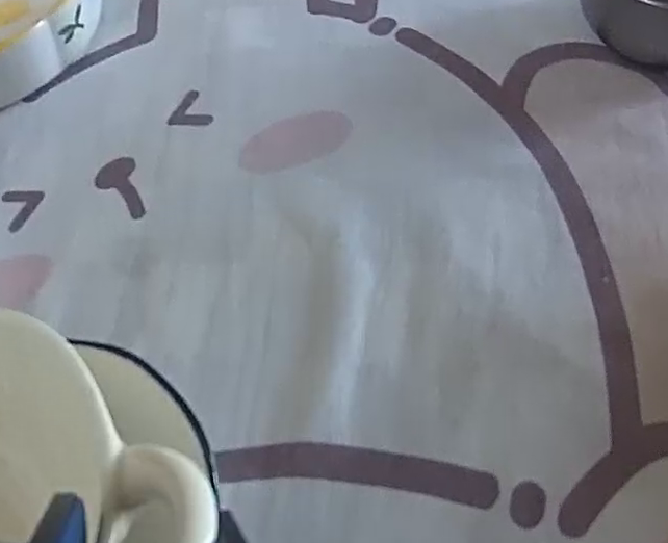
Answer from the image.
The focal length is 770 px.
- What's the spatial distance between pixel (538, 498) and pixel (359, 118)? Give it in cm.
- Approximately 17.5 centimetres.
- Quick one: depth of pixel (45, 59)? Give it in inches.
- Approximately 14.0 inches.
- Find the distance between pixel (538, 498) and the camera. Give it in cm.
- Approximately 23.1 centimetres.
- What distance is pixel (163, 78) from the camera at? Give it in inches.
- Approximately 14.2 inches.
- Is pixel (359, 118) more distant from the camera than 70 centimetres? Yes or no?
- No.
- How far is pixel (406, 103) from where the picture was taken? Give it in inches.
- Approximately 13.0 inches.
